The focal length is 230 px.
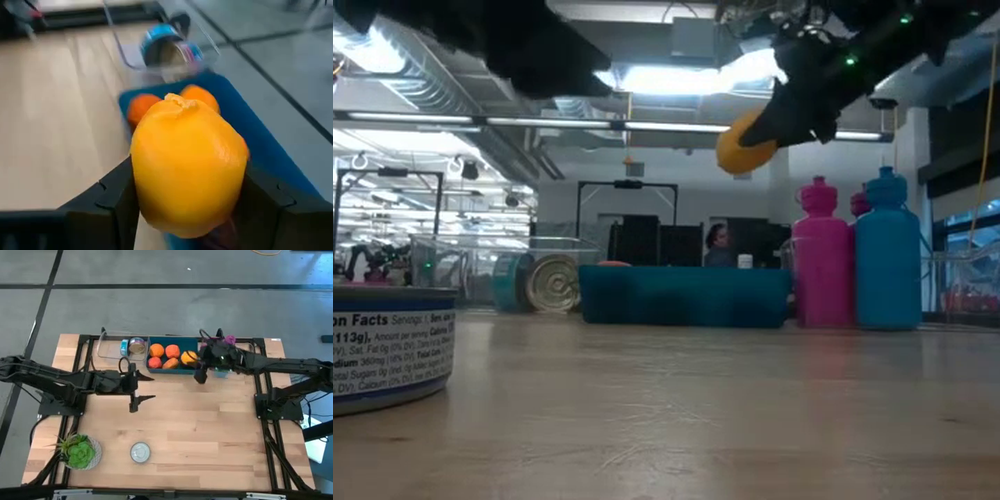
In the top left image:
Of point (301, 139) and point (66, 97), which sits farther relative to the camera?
point (301, 139)

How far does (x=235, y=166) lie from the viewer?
82 millimetres

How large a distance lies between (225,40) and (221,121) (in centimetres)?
226.5

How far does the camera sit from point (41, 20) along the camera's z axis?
0.501 metres

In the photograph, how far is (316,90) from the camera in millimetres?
1832

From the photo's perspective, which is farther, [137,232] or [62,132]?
[62,132]

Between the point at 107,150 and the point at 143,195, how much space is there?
0.888ft

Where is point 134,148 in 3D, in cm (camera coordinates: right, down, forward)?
(-1.2, 0.9, 8.9)

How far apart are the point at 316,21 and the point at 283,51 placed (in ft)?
3.162

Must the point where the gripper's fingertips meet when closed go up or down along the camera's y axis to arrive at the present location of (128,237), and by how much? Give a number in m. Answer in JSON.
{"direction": "down", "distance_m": 0.020}

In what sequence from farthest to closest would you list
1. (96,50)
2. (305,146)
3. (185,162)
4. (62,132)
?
(305,146)
(96,50)
(62,132)
(185,162)

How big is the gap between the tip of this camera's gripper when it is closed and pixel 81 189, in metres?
0.237

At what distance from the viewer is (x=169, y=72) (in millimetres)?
363

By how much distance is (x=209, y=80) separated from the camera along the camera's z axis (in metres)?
0.379

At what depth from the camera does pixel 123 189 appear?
6.9 centimetres

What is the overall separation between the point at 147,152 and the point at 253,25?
8.966ft

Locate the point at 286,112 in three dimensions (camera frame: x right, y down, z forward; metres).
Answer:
(0.856, -0.087, 1.623)

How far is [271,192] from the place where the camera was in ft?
0.220

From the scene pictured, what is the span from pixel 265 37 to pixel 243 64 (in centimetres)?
60.4

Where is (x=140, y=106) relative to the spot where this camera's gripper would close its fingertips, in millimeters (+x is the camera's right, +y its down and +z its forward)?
(-45, -43, 202)

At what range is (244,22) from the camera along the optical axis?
242.7 cm

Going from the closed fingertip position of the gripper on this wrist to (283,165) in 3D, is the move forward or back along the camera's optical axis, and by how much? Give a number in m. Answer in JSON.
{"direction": "forward", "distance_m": 0.193}

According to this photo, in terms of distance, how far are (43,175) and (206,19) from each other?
2438 mm

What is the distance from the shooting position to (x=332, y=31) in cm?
253.4

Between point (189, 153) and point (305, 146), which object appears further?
point (305, 146)

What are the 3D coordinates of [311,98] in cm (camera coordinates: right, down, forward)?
(112.8, -20.8, 176.1)

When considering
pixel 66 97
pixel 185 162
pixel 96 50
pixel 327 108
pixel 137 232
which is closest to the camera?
pixel 185 162
